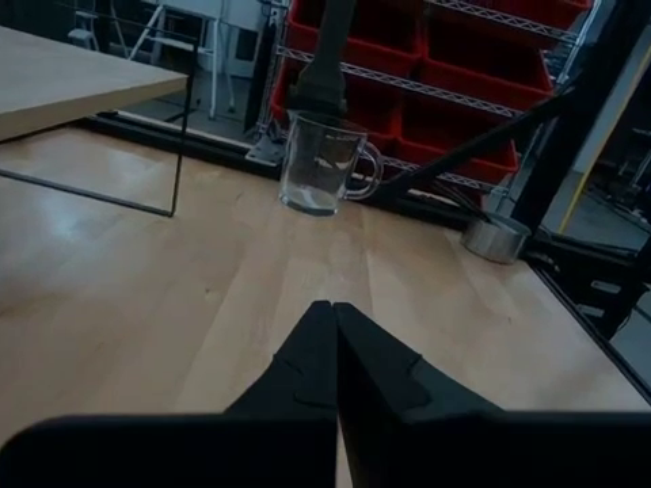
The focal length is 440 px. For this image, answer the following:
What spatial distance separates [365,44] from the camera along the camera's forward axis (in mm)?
1754

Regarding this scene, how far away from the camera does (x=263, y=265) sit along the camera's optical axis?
1.411ft

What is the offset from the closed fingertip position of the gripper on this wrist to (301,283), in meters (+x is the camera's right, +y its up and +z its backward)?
(-0.026, -0.018, -0.307)

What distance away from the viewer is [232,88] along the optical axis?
4.98 metres

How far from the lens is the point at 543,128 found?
64.5cm

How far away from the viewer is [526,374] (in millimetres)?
381

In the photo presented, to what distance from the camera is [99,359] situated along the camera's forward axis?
261 mm

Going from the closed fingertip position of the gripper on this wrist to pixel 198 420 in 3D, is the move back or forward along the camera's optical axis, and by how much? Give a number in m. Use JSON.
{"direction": "back", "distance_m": 0.075}

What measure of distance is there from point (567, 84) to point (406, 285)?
0.38m

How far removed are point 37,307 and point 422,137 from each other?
6.275ft

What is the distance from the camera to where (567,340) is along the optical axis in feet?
1.51

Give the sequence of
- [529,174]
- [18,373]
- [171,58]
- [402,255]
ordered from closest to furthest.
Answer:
[18,373] → [402,255] → [529,174] → [171,58]

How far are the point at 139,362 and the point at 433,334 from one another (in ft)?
0.82

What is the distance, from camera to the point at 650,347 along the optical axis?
7.377 ft

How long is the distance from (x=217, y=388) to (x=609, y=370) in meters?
0.37

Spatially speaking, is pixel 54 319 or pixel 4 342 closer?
pixel 4 342

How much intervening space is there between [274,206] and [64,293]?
31.1 centimetres

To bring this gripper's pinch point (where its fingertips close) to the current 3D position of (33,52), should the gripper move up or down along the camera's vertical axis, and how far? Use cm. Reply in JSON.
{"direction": "up", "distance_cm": 16.7}

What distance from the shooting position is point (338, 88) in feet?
2.05

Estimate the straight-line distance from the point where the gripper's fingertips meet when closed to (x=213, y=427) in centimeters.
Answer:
7.6

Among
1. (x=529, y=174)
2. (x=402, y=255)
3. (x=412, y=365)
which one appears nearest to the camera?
(x=412, y=365)

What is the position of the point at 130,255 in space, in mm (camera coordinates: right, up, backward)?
(-173, -10, -379)

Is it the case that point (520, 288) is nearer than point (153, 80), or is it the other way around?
point (153, 80)

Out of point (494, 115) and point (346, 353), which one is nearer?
point (346, 353)

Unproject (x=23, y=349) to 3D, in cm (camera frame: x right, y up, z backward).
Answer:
(-18.3, -6.4, -25.1)

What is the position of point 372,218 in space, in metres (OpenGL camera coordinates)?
(0.066, 0.036, -0.638)

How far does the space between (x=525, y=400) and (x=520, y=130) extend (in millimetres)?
418
